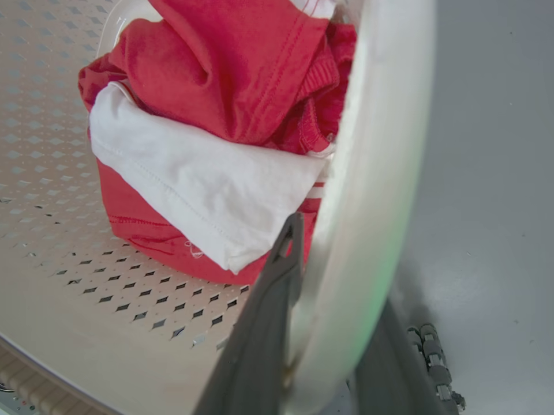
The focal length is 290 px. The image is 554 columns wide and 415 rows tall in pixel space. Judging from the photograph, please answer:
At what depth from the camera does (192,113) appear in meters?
0.173

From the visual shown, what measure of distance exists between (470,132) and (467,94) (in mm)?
52

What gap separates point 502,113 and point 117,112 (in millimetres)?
443

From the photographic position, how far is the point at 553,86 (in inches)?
12.57

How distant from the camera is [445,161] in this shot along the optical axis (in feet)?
1.251

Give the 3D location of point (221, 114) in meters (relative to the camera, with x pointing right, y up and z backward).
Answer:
(-0.032, 0.055, -0.170)

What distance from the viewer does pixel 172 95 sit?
0.171 m

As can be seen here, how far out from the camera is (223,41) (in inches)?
6.86

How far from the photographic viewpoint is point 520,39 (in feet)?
1.063

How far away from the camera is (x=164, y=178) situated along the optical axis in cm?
17.4

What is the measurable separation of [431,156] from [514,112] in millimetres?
121

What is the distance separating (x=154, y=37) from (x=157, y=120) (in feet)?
0.173

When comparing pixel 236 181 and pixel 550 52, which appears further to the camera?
pixel 550 52

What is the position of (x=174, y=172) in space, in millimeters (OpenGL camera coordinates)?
(-59, 21, -172)

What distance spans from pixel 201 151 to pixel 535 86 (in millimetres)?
437

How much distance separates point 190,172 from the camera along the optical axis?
17.0cm

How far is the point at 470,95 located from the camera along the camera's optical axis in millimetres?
358

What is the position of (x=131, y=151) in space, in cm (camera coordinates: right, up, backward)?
(-8.6, 3.3, -17.8)

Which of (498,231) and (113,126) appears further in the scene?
(498,231)

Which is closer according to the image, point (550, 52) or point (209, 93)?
point (209, 93)

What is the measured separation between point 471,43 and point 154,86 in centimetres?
40.5
